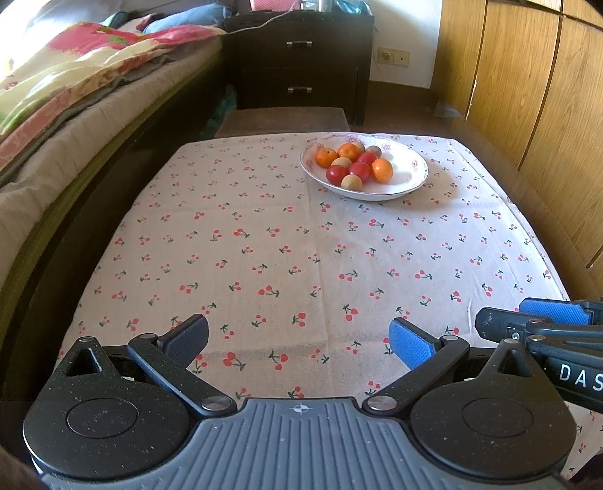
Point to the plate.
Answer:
[411, 181]

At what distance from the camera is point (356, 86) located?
38.13 inches

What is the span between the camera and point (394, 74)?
4.032ft

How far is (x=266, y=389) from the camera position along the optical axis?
20.2 cm

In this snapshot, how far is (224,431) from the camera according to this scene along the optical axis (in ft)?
0.166

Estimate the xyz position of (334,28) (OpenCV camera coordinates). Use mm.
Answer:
(125, -830, 782)

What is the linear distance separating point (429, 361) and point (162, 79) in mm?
631

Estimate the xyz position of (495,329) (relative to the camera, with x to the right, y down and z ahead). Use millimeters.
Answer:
(111, 42, 129)

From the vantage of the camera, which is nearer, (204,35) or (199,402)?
(199,402)

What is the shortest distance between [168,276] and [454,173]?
45.3 centimetres

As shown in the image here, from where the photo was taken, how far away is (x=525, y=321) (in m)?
0.105

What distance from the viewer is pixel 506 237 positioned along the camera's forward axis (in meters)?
0.310

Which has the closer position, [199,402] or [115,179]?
[199,402]

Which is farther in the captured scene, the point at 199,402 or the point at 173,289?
the point at 173,289

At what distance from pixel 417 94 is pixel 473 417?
1.650 m

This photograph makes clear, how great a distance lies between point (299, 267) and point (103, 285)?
221 millimetres

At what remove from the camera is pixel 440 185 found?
1.277 feet

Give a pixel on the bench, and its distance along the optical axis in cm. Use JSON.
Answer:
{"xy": [264, 245], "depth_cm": 30.8}

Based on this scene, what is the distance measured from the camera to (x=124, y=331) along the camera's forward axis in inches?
8.88
